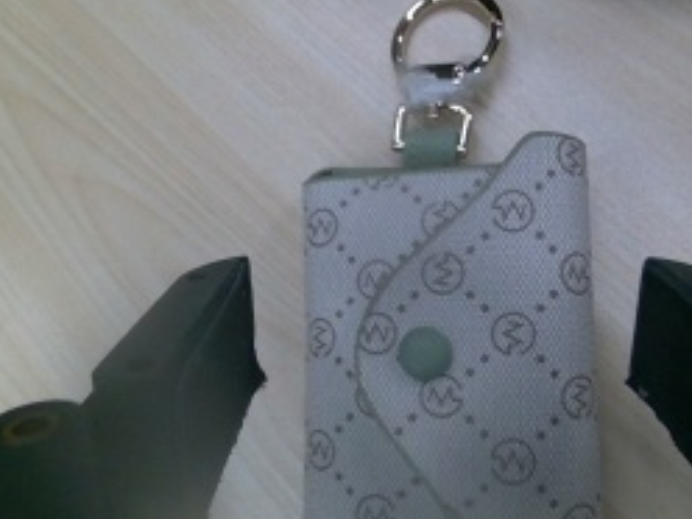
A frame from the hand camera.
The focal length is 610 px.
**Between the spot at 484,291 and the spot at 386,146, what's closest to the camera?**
the spot at 484,291

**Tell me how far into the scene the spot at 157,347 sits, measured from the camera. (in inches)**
2.9 inches

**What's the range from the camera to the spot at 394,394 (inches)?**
4.7 inches

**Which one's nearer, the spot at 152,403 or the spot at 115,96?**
the spot at 152,403

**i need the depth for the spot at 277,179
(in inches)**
6.4 inches

